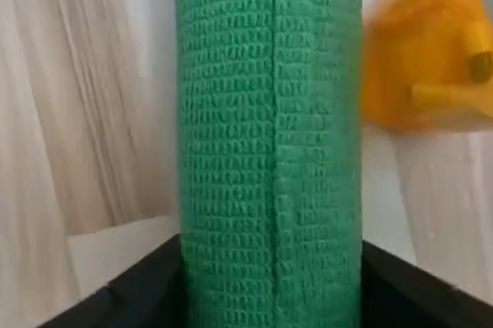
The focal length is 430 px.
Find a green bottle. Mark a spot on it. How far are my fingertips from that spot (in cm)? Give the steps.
Where the fingertips would meet: at (265, 250), depth ≈ 10.9 cm
Green bottle: at (269, 147), depth ≈ 7.6 cm
Ahead = object depth - fingertip depth = 7.6 - 10.9 = -3.3 cm
Right of the fingertips ≈ -0.2 cm
Down from the fingertips ≈ -2.4 cm
Total distance = √(ahead² + right² + down²) = √((-3.3)² + (-0.2)² + (-2.4)²) = 4.1 cm
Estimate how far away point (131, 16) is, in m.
0.109
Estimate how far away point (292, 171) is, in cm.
7.6
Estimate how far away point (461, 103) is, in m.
0.076
